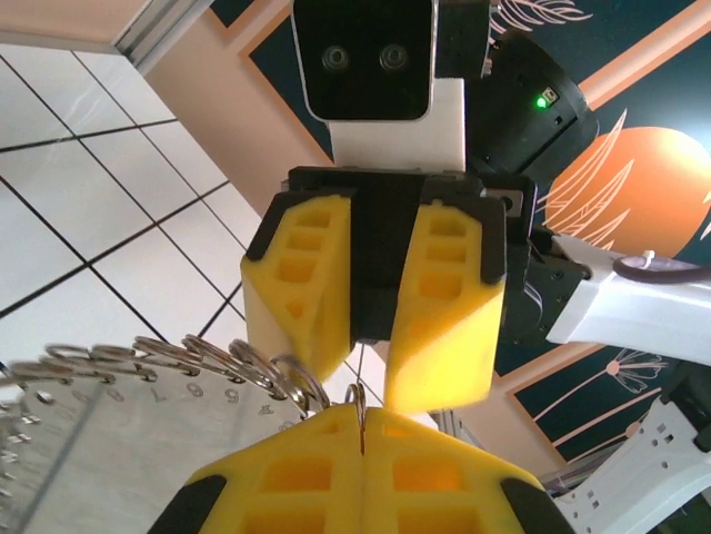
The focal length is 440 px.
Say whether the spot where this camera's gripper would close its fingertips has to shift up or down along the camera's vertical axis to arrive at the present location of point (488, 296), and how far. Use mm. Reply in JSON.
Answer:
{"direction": "up", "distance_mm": 28}

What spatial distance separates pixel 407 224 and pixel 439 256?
0.041 metres

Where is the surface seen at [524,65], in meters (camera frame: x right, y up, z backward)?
(0.079, 0.094, -0.200)

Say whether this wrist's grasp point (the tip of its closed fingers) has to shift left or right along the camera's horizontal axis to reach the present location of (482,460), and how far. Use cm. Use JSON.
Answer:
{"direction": "right", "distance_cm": 1.9}

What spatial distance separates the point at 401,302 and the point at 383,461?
0.044 metres

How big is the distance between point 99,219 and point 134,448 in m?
0.305

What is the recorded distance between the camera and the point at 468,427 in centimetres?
82.2

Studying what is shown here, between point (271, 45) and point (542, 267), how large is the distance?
51.7 cm

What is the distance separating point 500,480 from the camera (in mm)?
63

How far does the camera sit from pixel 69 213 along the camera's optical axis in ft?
1.109

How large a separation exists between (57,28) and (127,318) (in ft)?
1.184

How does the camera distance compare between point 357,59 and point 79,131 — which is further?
point 79,131

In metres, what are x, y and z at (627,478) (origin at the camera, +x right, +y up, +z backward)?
(0.253, -0.194, -0.403)

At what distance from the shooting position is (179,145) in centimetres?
53.6

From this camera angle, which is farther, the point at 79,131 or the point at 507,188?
the point at 79,131

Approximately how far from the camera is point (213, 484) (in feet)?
0.205

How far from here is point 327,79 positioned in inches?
5.73

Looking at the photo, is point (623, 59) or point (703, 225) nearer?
point (623, 59)

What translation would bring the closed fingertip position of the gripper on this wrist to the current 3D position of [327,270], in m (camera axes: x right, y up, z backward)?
(-0.008, 0.034, -0.024)

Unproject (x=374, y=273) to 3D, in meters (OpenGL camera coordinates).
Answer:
(0.008, -0.001, -0.169)

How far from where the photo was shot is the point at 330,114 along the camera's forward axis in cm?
15.4

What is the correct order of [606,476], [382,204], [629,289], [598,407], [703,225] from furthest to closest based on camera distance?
[598,407]
[703,225]
[606,476]
[629,289]
[382,204]

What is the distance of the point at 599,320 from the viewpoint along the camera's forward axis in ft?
0.894

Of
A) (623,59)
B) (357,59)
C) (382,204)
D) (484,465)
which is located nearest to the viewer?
(484,465)

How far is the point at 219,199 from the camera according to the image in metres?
0.543

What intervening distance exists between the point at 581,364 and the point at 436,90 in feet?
2.425

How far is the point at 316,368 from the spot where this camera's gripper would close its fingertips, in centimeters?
2.0
